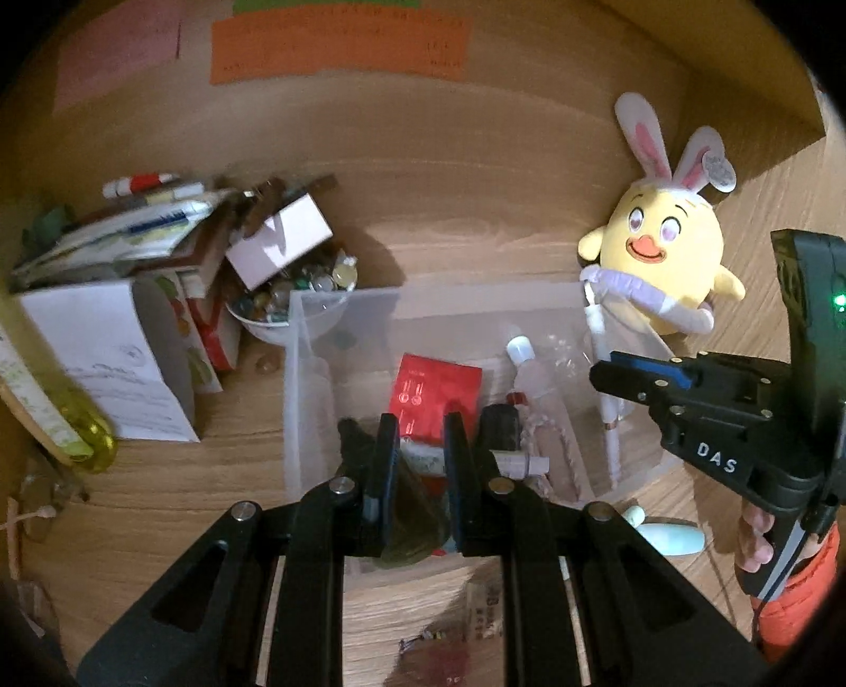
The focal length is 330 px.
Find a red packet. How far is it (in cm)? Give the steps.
Location: (430, 390)
Edges: (392, 393), (476, 410)
Apparent size = sqrt((476 - 392)**2 + (410 - 393)**2) = 86 px
Real size ~ 5.5 cm
Depth = focal length * real size / apparent size = 330 * 5.5 / 86 = 21.1 cm
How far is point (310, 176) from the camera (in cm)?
23.6
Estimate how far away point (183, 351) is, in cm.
18.0
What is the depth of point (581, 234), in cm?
36.6
